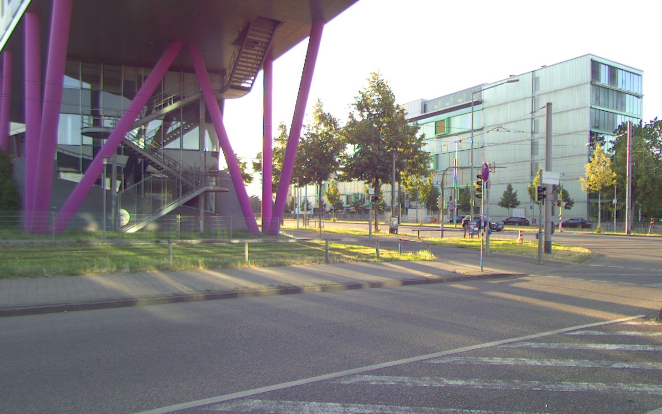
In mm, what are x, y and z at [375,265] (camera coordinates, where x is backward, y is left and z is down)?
(-13656, -1304, 1659)

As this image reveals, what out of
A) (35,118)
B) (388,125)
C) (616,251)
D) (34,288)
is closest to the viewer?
(34,288)

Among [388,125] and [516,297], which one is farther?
[388,125]

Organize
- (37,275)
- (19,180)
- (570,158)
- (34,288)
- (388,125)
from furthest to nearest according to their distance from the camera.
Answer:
(570,158) > (388,125) > (19,180) > (37,275) > (34,288)

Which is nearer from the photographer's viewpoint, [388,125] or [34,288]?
[34,288]

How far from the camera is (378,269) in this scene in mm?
12930

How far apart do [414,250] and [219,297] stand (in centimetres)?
1159

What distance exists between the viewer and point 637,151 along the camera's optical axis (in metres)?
58.9

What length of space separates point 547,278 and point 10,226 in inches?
1121

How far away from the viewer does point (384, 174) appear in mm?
38144

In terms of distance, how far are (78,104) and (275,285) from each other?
30.4 metres

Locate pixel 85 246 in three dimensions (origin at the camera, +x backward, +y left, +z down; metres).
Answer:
(-19.76, 10.15, 1.58)

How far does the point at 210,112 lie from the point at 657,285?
27032 millimetres

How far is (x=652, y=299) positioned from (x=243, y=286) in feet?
26.8

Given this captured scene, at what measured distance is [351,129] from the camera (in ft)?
123

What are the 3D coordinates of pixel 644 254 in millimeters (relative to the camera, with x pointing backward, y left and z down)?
(-18708, -12958, 1887)

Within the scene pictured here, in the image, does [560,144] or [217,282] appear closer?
[217,282]

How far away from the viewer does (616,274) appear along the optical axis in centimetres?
1296

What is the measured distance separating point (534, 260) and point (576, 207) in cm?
6466

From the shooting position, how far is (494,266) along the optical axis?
14755mm

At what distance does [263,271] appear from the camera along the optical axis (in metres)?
11.9

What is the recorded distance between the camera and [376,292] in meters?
9.66

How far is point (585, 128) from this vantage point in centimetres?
7254
